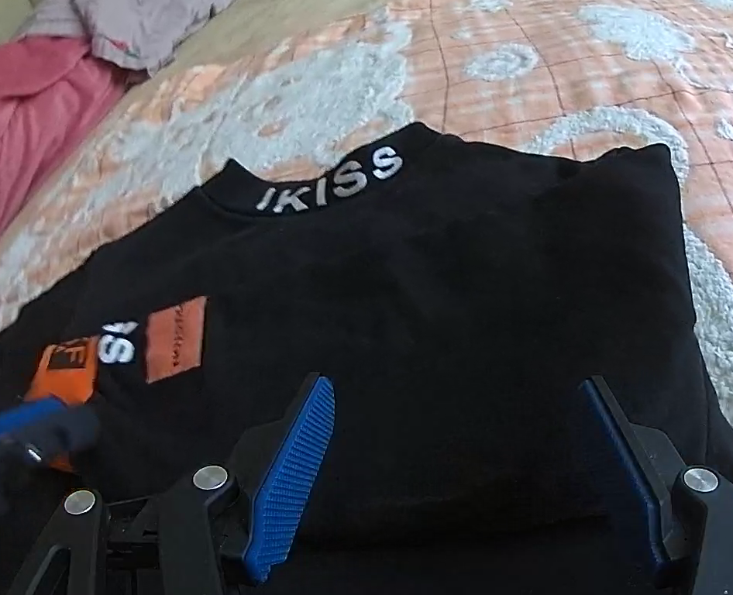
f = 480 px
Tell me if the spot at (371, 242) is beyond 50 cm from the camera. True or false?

False

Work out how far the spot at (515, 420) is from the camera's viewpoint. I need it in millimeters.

Approx. 159 mm

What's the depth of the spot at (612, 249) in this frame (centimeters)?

Approx. 17.4 cm

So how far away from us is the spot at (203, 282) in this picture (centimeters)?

Approx. 26.3 cm

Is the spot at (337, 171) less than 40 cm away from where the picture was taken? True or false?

True

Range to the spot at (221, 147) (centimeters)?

Approx. 39.1 cm

